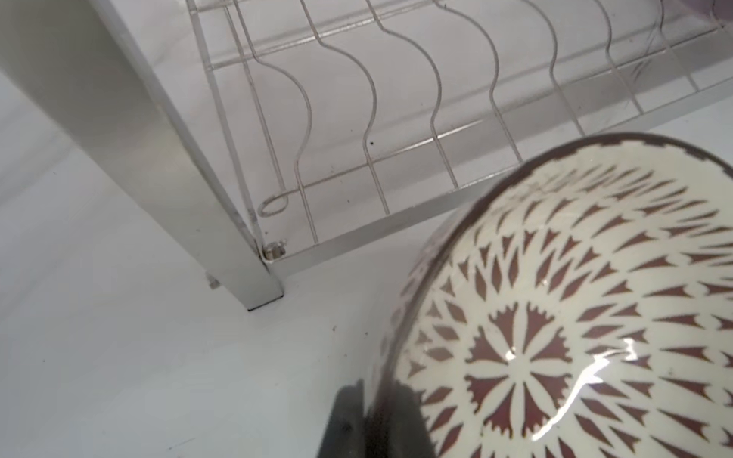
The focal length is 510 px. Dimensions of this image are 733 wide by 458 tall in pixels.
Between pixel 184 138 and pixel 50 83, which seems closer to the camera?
pixel 50 83

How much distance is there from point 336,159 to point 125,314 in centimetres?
13.8

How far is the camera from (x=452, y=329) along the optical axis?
14.4cm

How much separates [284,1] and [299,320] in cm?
19.9

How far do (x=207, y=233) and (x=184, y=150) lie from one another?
54mm

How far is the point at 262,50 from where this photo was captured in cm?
32.4

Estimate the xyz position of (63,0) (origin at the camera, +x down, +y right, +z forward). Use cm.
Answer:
(-3.4, -4.9, 7.8)

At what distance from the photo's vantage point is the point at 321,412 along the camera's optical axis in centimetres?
27.6

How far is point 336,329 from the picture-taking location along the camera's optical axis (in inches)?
11.27

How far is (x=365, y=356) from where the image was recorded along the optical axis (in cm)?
28.3

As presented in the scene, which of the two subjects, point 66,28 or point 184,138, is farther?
point 184,138

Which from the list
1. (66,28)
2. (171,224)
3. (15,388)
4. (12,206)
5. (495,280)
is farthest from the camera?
(12,206)

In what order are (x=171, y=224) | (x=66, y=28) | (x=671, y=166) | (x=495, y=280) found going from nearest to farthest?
(x=66, y=28) → (x=671, y=166) → (x=495, y=280) → (x=171, y=224)

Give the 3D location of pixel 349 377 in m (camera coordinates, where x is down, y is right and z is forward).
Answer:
(0.068, -0.009, 0.280)

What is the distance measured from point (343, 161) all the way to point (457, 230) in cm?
21.5

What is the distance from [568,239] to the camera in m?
0.138

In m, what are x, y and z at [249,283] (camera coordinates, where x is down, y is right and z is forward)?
(0.022, -0.055, 0.246)

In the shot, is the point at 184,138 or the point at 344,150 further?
the point at 344,150

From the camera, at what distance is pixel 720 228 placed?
0.403 feet

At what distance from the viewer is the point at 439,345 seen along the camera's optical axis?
0.143m

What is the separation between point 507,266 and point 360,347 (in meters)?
0.155

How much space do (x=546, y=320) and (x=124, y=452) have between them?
0.722ft

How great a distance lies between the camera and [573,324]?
0.151m
